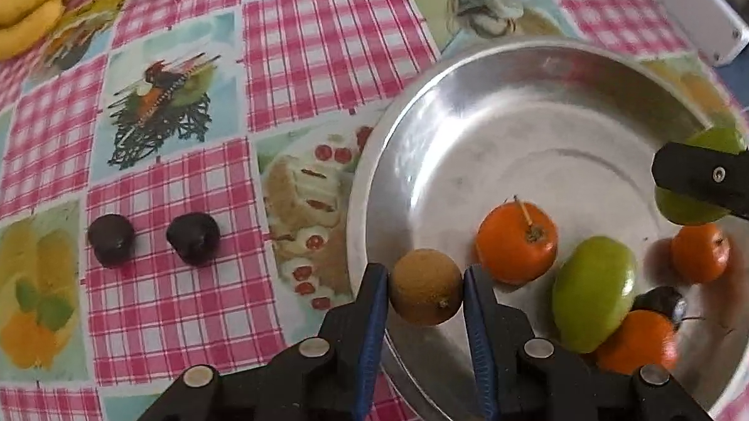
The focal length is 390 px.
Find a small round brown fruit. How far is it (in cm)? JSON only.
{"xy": [426, 279], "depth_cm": 10.8}
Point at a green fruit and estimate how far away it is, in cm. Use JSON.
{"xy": [594, 285], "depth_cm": 14.3}
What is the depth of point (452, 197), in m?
0.193
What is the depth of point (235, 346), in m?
0.151
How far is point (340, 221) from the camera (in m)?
0.184
